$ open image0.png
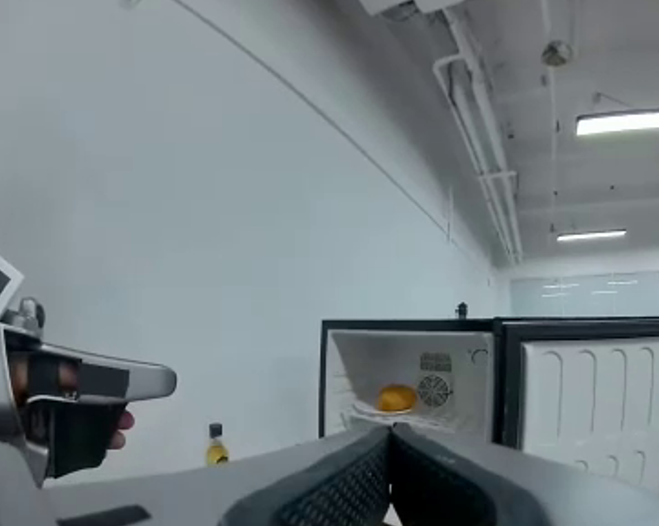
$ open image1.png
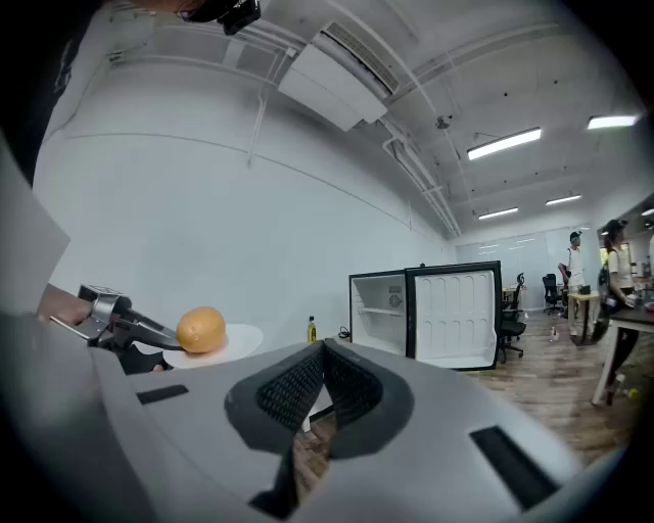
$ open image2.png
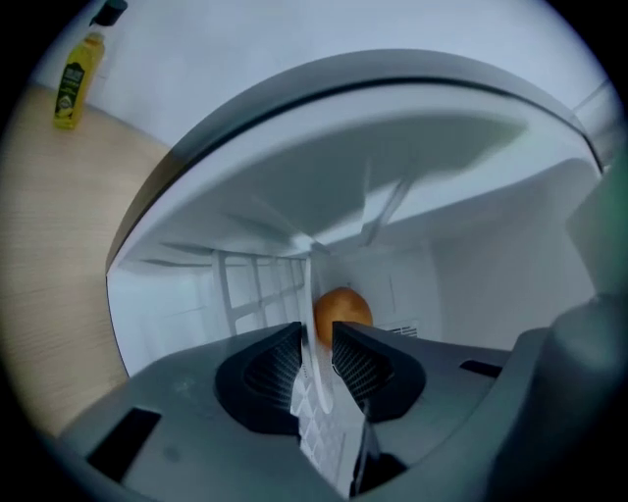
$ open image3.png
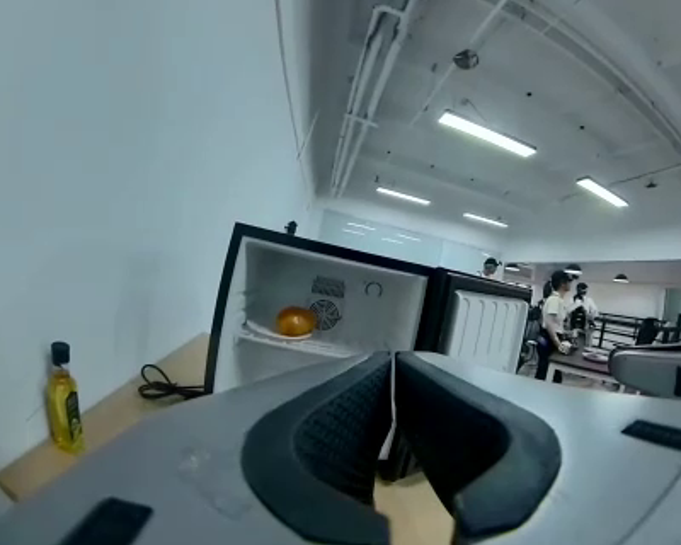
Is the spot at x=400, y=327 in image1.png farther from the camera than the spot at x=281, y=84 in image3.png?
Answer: no
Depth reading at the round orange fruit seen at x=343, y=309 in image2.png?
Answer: 0.135 meters
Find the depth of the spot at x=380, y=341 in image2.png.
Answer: 0.063 meters
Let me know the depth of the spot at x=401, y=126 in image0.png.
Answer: 1.691 meters
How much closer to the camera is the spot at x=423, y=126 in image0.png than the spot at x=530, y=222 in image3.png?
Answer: 2.407 meters
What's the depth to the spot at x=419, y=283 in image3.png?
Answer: 0.488 meters
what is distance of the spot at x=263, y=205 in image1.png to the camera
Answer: 0.923 meters
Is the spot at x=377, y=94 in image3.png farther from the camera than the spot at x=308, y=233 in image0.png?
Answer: yes
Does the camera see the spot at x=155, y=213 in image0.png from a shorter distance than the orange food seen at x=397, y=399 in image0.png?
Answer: no
